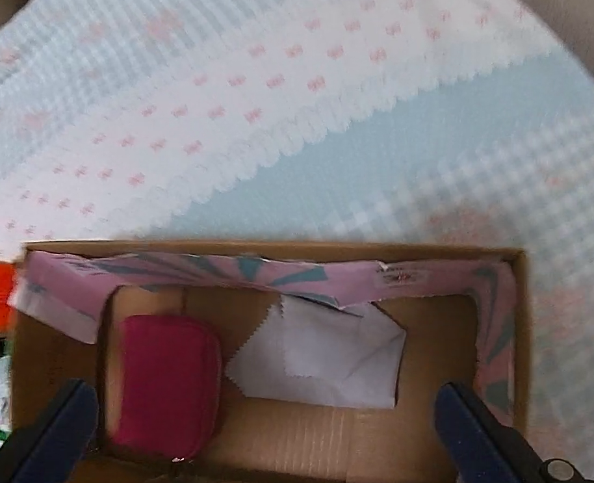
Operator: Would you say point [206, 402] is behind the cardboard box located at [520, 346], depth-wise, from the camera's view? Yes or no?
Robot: yes
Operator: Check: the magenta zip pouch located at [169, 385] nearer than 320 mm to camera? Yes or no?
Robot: yes
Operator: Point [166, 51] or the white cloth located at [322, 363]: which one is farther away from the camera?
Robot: point [166, 51]
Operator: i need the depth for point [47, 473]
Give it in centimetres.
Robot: 7
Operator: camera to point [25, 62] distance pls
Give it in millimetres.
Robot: 433
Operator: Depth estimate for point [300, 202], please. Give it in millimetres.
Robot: 300
